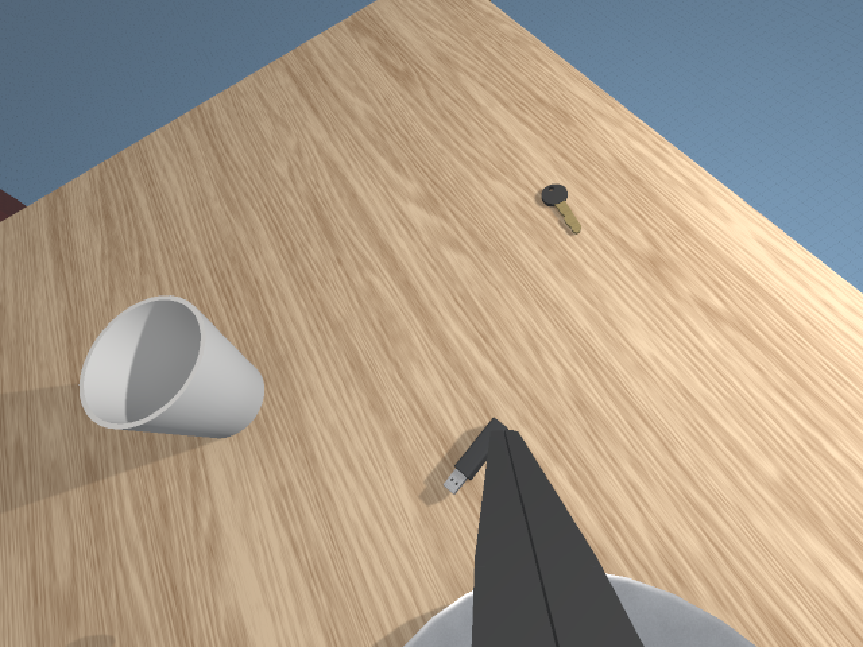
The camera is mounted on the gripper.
The point at column 579, row 325 is positioned to the gripper's right.
To be level with the cup, the gripper must still advance 5.5 inches.
To be in line with the cup, the fingertips should slide 8.3 inches to the left.
To face the key head-on, the hand should translate 2.6 inches to the right and 2.1 inches up.
Along its own axes, the gripper should go toward the plug by 0.1 inches to the left and 2.8 inches down.
